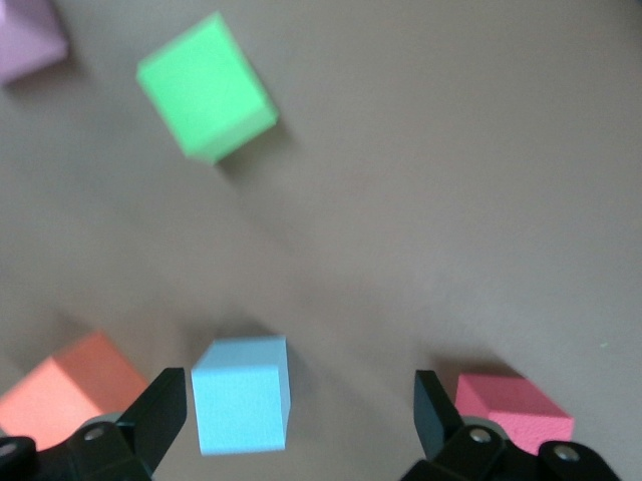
Q1. If you slide a sheet of paper up over the printed photo from its bottom edge, which of the orange block near (x=87, y=380) or the green block near (x=199, y=80) gets hidden first?
A1. the orange block

Q2. To carry something from the green block near (x=199, y=80) over to the purple block near (x=32, y=37), which direction in the camera image does the arm travel, right or left?
A2. left

Q3. Hit the purple block near (x=32, y=37) from its left side, as seen in the image: would it move toward the picture's middle?
A3. yes

